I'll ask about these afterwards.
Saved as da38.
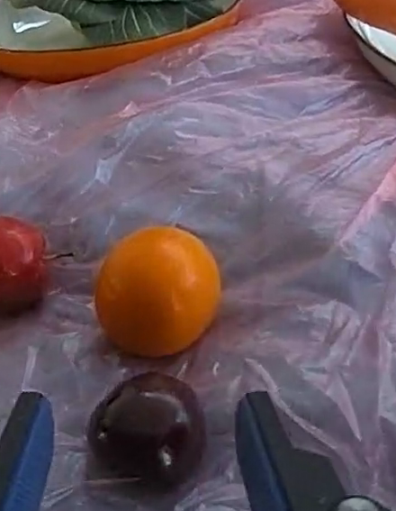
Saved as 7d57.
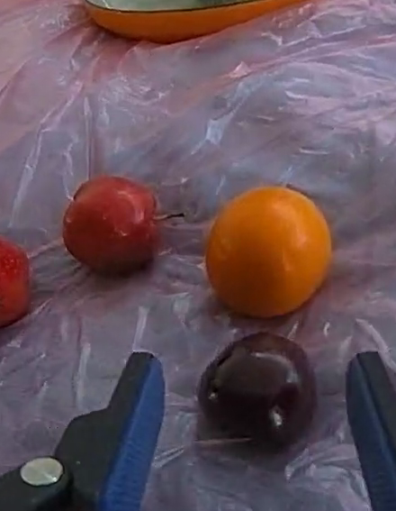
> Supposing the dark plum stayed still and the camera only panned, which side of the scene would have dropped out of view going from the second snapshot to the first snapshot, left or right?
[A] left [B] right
A
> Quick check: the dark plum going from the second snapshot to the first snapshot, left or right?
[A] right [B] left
B
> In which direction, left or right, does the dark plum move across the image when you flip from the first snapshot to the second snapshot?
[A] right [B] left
A
